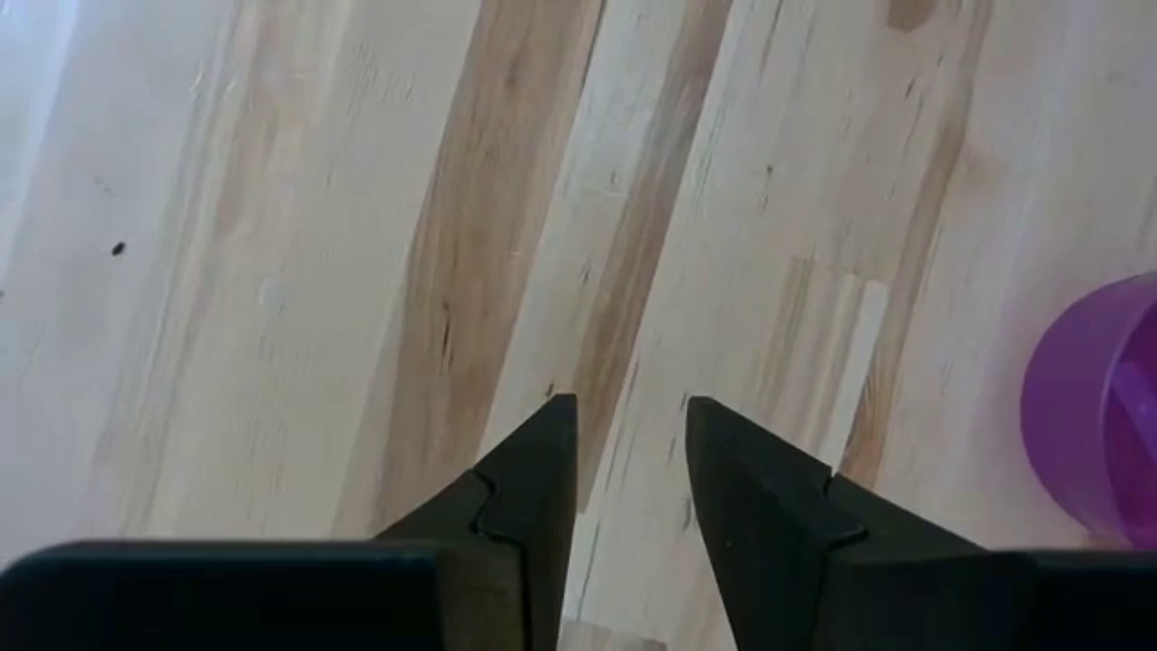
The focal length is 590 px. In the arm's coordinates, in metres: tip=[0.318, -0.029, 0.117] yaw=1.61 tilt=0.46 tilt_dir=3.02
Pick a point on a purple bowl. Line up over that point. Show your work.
Purple bowl: pixel (1091, 378)
Going straight down, the gripper lands at: (588, 413)
Gap right in the image ≈ 0.163 m
Gap up in the image ≈ 0.011 m
Image right, in the arm's axes = (cos(yaw), sin(yaw)) = (cos(1.61), sin(1.61)) = (-0.039, 0.999)
Image up, in the arm's axes = (-sin(yaw), cos(yaw)) = (-0.999, -0.039)
Move = gap right × image right + gap up × image up = 0.163 × (-0.039, 0.999) + 0.011 × (-0.999, -0.039) = (-0.017, 0.162) m
Goal = tip + move = (0.318, -0.029) + (-0.017, 0.162) = (0.301, 0.133) m
Length of the move = √((-0.017)² + 0.162²) = 0.163 m
Lined up to begin with (within 0.02 m)? 0.163 ≥ 0.02, so no
